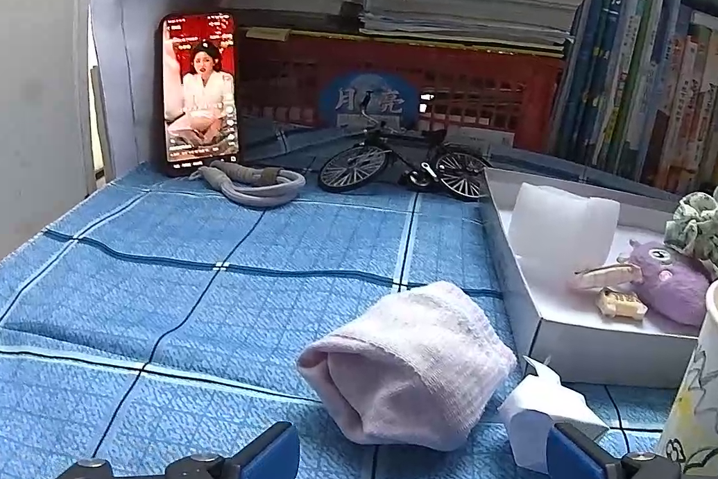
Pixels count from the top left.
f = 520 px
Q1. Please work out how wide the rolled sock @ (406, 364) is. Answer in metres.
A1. About 0.077 m.

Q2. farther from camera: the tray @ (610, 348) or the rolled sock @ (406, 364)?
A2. The tray.

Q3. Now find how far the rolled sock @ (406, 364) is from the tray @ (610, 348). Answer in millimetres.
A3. About 109 mm.

